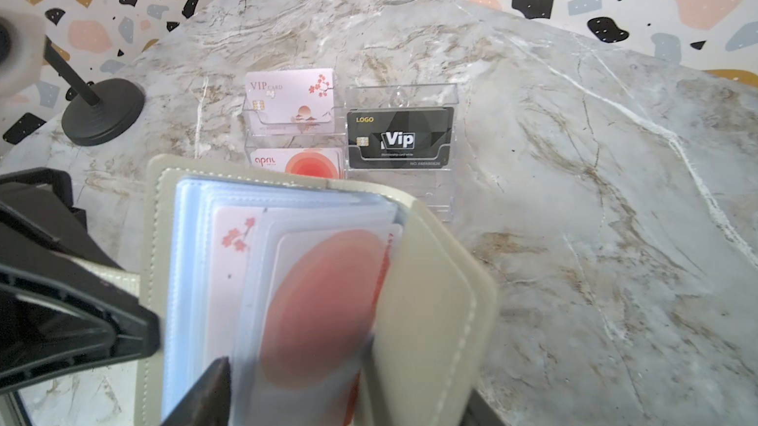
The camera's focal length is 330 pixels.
Starting a slow upward pan at the bottom of the picture, which would a viewer see before the other: the blossom card at (226, 253) or the black card at (398, 140)? Answer in JSON.
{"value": "the blossom card"}
After exchanging the positions of the pink card at (291, 101) and the blossom card at (226, 253), would the camera see the blossom card at (226, 253) as the more distant of the two? Answer in JSON.
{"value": "yes"}
Suppose you skip the blossom card at (226, 253) except when it is farther from the camera than the black card at (398, 140). Do you skip the blossom card at (226, 253)? Answer in JSON.
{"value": "yes"}
An arm moving in from the image's left side grabs the first object it reaches horizontally. Which is it, the blossom card at (226, 253) or the black card at (398, 140)? Answer in JSON.
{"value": "the blossom card"}
If the blossom card at (226, 253) gets towed away from the middle of the image, which side goes first, right or left? Answer in JSON.
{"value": "left"}
